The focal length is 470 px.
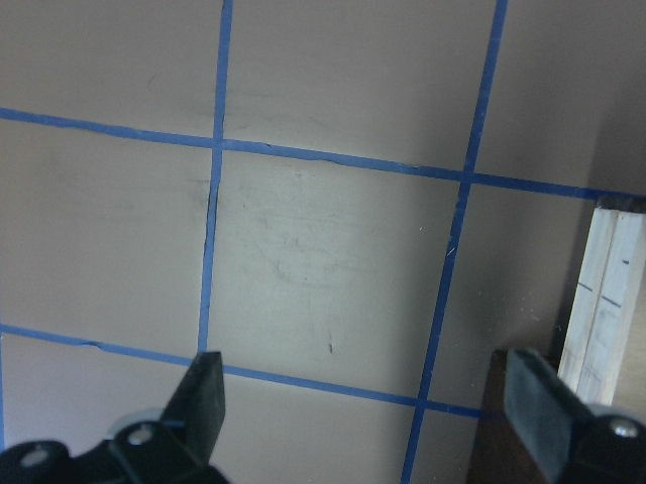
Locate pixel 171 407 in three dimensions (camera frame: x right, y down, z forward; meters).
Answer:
(-0.038, 0.039, 0.111)

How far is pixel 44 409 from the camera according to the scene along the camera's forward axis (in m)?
0.544

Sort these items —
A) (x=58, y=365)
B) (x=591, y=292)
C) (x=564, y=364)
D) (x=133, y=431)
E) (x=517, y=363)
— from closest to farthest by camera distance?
(x=133, y=431), (x=517, y=363), (x=591, y=292), (x=564, y=364), (x=58, y=365)

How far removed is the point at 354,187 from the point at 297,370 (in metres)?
0.203

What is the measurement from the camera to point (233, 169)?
1.505 ft

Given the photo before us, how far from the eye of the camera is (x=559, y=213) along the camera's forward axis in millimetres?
435

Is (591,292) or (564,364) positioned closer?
(591,292)

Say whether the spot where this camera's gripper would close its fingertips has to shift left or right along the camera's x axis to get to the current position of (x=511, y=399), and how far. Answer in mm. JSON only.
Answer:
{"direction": "right", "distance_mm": 42}

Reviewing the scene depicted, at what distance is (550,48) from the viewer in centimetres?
40.6

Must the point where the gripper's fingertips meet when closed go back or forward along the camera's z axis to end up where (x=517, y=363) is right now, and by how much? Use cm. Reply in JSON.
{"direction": "back", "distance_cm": 2.5}

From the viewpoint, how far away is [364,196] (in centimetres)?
45.1

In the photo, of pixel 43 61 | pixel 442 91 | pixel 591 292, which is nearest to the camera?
pixel 591 292

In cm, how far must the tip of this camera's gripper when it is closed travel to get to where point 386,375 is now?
34.7

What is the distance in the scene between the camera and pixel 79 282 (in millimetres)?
503

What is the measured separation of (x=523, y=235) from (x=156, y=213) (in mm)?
359

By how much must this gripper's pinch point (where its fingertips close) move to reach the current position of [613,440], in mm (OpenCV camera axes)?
(45, 1, -65)

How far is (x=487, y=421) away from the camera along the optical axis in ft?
1.508

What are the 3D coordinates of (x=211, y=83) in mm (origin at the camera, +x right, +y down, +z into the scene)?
(-112, -148, 443)

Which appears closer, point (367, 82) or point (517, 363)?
point (517, 363)

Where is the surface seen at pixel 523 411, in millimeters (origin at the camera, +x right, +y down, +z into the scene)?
(53, 47, 130)

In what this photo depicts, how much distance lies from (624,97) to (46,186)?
0.556 metres

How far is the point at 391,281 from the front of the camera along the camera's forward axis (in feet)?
1.530

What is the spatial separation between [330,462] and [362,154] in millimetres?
335

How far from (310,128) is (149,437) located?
0.375m

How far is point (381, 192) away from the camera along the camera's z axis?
44.8 centimetres

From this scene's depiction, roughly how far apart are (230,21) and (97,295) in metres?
0.313
